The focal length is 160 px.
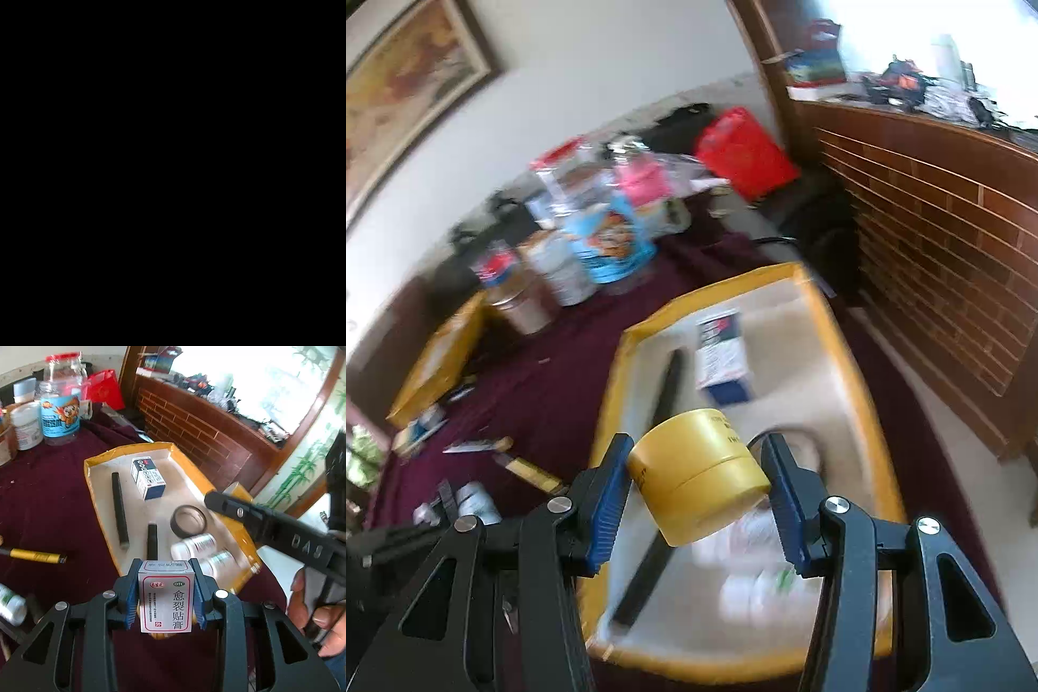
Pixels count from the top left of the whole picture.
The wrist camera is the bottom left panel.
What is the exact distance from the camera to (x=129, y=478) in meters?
0.289

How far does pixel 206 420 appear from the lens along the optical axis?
74.2 centimetres

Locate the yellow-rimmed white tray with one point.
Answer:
[98, 495]

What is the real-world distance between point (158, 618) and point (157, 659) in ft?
0.415

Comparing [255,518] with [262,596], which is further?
[262,596]

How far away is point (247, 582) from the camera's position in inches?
9.98

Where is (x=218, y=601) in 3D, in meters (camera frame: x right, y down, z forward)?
(0.023, 0.042, 0.074)

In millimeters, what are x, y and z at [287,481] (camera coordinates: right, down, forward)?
(639, -210, 738)

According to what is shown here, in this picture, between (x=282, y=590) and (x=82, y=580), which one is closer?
(x=82, y=580)

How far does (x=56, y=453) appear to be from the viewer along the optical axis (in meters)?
0.275

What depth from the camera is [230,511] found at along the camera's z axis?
0.409ft

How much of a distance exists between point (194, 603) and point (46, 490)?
288mm

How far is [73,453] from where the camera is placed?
288mm

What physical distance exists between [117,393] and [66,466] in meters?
0.932

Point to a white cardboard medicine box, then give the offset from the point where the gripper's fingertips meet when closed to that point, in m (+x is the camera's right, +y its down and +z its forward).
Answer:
(166, 598), offset (0.003, 0.011, -0.039)

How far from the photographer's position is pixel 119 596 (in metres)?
0.075

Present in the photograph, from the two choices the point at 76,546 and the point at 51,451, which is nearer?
the point at 76,546

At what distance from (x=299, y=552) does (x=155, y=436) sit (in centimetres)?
114.4

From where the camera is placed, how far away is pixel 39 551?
0.169 metres
